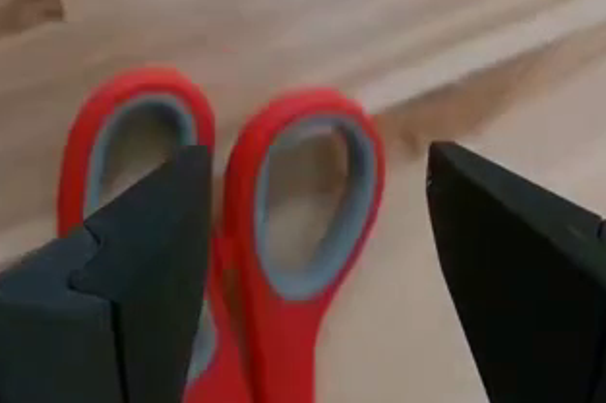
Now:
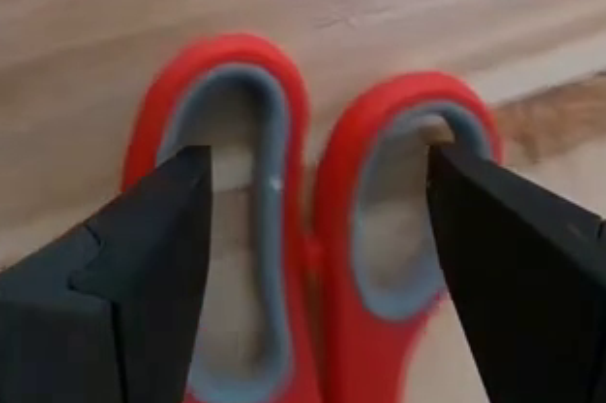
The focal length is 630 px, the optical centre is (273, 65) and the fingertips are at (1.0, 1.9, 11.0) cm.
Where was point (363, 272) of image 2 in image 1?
[268, 261]
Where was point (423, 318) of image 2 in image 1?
[327, 297]
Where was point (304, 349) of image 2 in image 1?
[226, 329]
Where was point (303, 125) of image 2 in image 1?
[210, 142]
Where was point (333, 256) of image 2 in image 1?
[243, 250]
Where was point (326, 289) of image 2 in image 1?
[240, 278]
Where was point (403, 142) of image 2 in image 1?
[297, 149]
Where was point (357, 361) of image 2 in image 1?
[266, 337]
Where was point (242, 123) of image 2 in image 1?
[154, 144]
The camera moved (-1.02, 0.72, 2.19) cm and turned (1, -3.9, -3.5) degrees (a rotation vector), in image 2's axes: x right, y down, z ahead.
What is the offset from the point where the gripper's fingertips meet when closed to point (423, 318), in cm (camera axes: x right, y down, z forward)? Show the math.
Same point in image 1: (327, 297)
Lens distortion: small
With the camera's turn undone = (327, 297) rotated by (-1, 3.9, 3.5) degrees = (356, 316)
Disparity in x = 356 - 423 = -67 px
Pixels from centre = 356 - 273 = 83 px
Depth = (focal length × move right - pixels from centre × move ahead) / disparity = (630 × (-1.02) - 83 × 2.19) / (-67) = (-642.6 - 181.77) / (-67) = -824.37 / (-67) = 12.3 cm
Right of the camera = (x - centre x) × depth / focal length = (423 - 273) × 12.3 / 630 = 2.9 cm
Down from the camera = (y - centre y) × depth / focal length = (318 - 65) × 12.3 / 630 = 4.9 cm
From the fingertips = (right, down, depth) - fingertips = (2.9, 4.9, 12.3) - (1.0, 1.9, 11.0) = (1.9, 3.0, 1.3) cm
Would closing now pinch that exact spot? no
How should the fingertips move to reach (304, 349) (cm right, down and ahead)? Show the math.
Same point in image 1: (226, 329)
Lens distortion: small
With the camera's turn undone = (226, 329) rotated by (-1, 3.9, 3.5) degrees = (252, 339)
Disparity in x = 252 - 304 = -52 px
Pixels from centre = 252 - 273 = -21 px
Depth = (focal length × move right - pixels from centre × move ahead) / disparity = (630 × (-1.02) - (-21) × 2.19) / (-52) = (-642.6 - (-45.99)) / (-52) = -596.61 / (-52) = 11.5 cm
Right of the camera = (x - centre x) × depth / focal length = (304 - 273) × 11.5 / 630 = 0.6 cm
Down from the camera = (y - centre y) × depth / focal length = (349 - 65) × 11.5 / 630 = 5.2 cm
From the fingertips = (right, down, depth) - fingertips = (0.6, 5.2, 11.5) - (1.0, 1.9, 11.0) = (-0.4, 3.3, 0.5) cm
Would closing now pinch that exact spot? no
